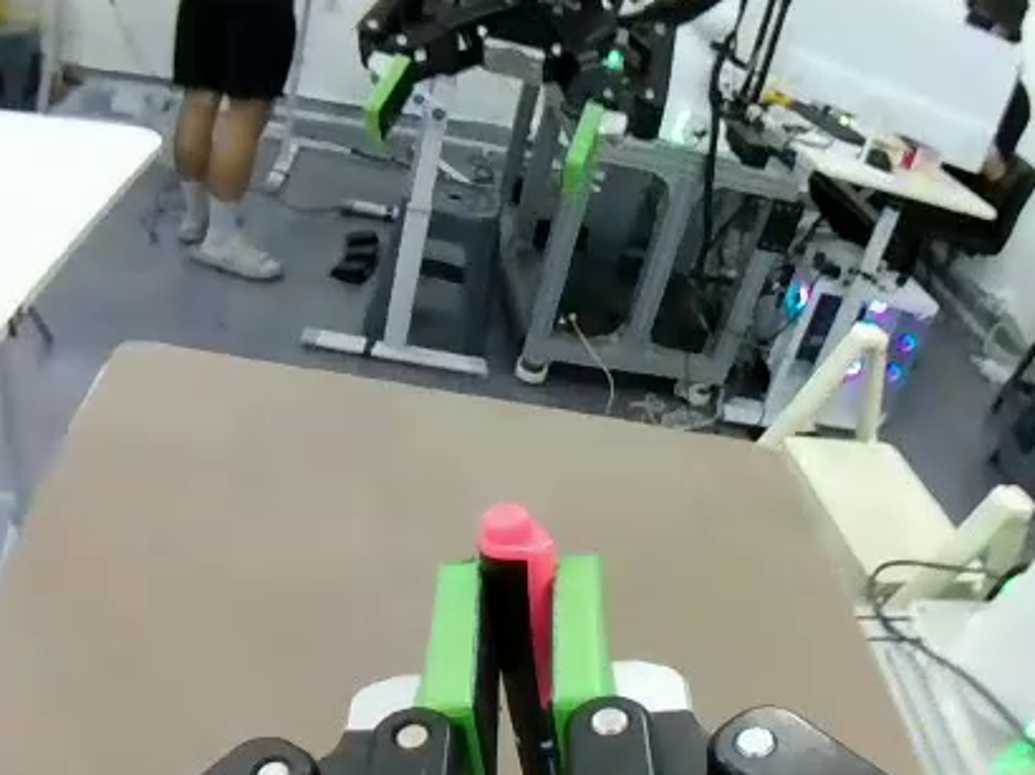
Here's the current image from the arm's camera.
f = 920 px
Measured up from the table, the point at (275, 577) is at 0 mm.
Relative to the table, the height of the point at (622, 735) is 346 mm.
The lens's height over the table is 432 mm.
